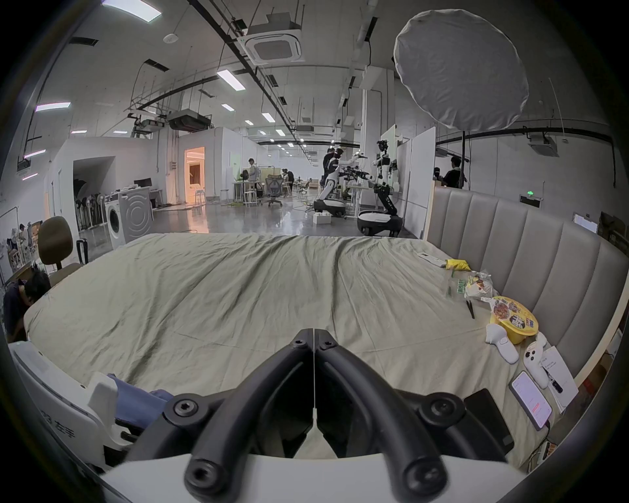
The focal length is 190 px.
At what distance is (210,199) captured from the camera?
6.31 m

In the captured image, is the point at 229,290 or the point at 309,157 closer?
the point at 229,290

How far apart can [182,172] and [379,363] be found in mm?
8518

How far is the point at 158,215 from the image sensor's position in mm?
4453

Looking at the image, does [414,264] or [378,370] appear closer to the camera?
[378,370]

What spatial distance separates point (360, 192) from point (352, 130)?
4078 millimetres

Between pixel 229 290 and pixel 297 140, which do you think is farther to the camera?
pixel 297 140

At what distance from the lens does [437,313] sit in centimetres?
42.6

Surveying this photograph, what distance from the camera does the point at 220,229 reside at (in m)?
3.19

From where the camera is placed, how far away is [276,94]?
224.58 inches

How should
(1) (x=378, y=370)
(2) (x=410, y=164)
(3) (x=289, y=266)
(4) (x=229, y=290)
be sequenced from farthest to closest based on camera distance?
(2) (x=410, y=164), (3) (x=289, y=266), (4) (x=229, y=290), (1) (x=378, y=370)

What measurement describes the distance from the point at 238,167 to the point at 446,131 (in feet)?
31.09

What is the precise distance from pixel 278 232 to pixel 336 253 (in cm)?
241.7

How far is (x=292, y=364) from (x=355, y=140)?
8.01 metres

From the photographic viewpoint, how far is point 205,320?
0.37 metres

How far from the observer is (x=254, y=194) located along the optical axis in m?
5.46

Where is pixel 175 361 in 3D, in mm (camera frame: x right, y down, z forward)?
(-267, 210, 249)

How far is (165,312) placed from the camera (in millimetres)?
362

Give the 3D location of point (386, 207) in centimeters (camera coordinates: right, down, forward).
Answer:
(113.9, -71.2, 277.2)

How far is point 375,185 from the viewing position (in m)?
2.64

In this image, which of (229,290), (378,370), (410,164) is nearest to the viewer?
(378,370)

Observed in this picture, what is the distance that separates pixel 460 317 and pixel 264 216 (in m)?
4.18

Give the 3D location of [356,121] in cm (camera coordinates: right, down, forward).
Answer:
(160.6, -501.9, 592.8)
